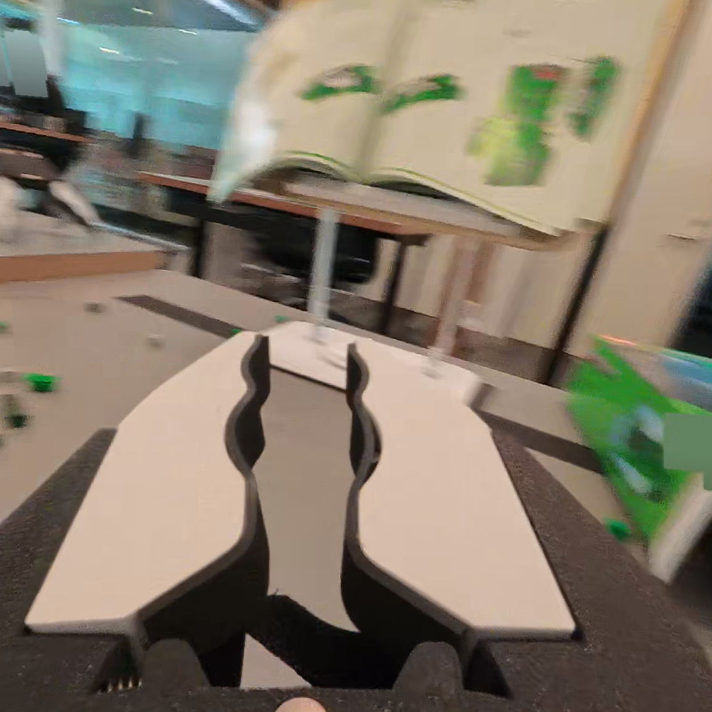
<question>quick q: the spot at pixel (x=513, y=493) farther from cam than the spot at pixel (x=387, y=193)?
1. Yes
2. No</question>
<answer>2. No</answer>
<question>Find the distance between the spot at pixel (x=266, y=127) and the camera.
1. 13.0 cm
2. 24.3 cm
3. 85.7 cm
4. 45.7 cm</question>
<answer>4. 45.7 cm</answer>
<question>Can you tell how far the spot at pixel (x=670, y=656) is from the camera?
1. 6.2 cm
2. 1.3 cm
3. 2.9 cm
4. 13.4 cm</question>
<answer>1. 6.2 cm</answer>
<question>What's the camera-distance offset of the spot at pixel (x=632, y=47) beyond the spot at pixel (x=409, y=376)?
1. 14.4 cm
2. 30.5 cm
3. 6.8 cm</question>
<answer>2. 30.5 cm</answer>
<question>Estimate the real-world distance between the spot at pixel (x=632, y=47) and the spot at pixel (x=409, y=376).
1. 20.8 cm
2. 42.9 cm</question>
<answer>2. 42.9 cm</answer>
<question>The spot at pixel (x=47, y=606) — depth?
1. 3.9 cm
2. 2.6 cm
3. 5.9 cm
4. 1.7 cm</question>
<answer>3. 5.9 cm</answer>
